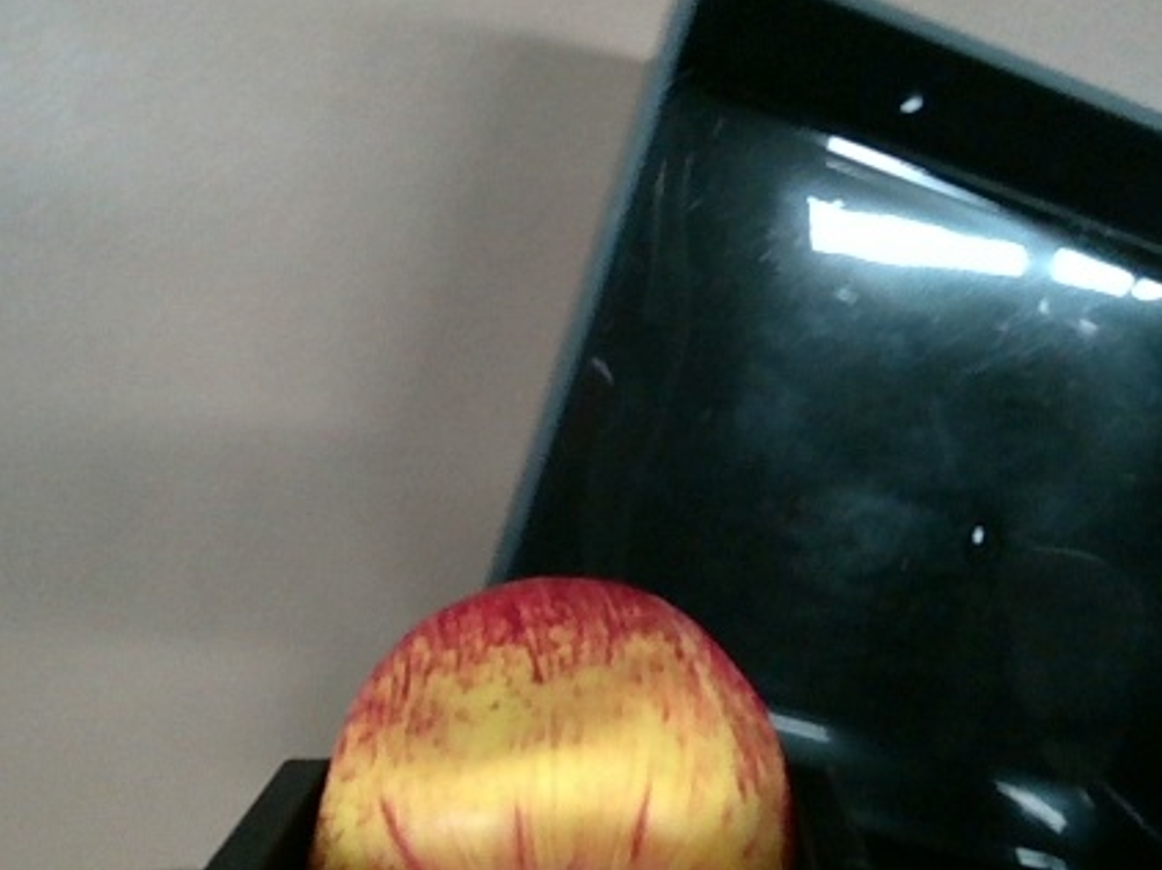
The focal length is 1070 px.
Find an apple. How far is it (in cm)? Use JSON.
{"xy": [546, 841], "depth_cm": 12.1}
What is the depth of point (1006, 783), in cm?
37.8
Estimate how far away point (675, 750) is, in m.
0.13
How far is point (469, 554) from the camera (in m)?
0.35
